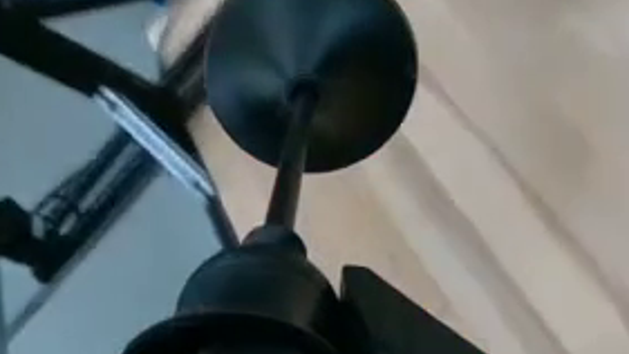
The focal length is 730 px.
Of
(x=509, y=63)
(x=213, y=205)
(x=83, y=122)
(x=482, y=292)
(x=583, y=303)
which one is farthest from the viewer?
(x=83, y=122)

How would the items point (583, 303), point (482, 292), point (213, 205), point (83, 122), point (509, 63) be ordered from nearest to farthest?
1. point (583, 303)
2. point (482, 292)
3. point (509, 63)
4. point (213, 205)
5. point (83, 122)

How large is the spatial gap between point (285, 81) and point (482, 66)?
42.9 centimetres

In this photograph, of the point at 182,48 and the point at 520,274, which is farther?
the point at 182,48

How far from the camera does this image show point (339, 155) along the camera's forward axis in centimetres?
17.4

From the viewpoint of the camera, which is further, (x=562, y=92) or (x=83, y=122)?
(x=83, y=122)

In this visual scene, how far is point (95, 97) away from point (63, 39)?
2.90 inches

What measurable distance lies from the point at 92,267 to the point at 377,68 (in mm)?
2462

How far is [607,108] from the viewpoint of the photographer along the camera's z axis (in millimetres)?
495

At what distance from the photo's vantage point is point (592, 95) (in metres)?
0.506

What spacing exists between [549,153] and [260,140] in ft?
1.246

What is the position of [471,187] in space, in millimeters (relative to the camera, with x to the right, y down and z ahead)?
(112, 7, 542)

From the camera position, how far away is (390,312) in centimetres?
8.8

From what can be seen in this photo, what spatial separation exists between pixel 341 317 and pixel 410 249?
47.0 cm

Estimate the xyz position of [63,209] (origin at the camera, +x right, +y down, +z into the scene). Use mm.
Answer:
(-318, 41, 883)

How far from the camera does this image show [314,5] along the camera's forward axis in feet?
0.547

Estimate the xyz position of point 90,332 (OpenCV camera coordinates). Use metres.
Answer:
(-0.752, 0.520, 2.348)

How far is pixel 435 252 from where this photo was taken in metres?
0.543

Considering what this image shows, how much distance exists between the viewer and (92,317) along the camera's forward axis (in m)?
2.369

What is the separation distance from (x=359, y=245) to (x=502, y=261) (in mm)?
125

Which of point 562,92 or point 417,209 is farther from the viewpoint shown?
point 417,209

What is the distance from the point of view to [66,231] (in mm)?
871

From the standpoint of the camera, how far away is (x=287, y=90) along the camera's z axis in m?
0.170
